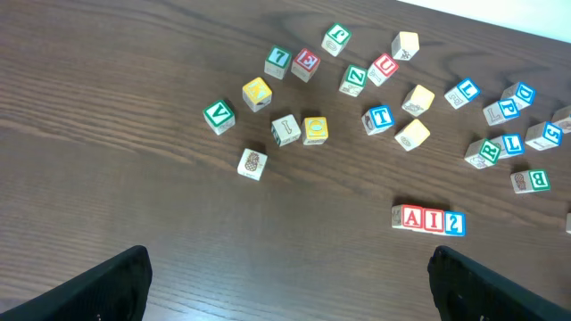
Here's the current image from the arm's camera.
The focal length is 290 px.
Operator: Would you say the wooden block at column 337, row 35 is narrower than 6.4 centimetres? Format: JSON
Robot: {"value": true}
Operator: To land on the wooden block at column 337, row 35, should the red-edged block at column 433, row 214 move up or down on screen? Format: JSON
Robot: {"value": "up"}
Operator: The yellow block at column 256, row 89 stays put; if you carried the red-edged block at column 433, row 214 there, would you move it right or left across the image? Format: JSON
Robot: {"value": "left"}
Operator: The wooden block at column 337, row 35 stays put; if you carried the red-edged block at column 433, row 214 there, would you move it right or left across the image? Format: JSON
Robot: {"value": "left"}
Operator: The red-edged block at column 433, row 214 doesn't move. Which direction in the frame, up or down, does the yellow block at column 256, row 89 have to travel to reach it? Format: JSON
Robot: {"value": "down"}
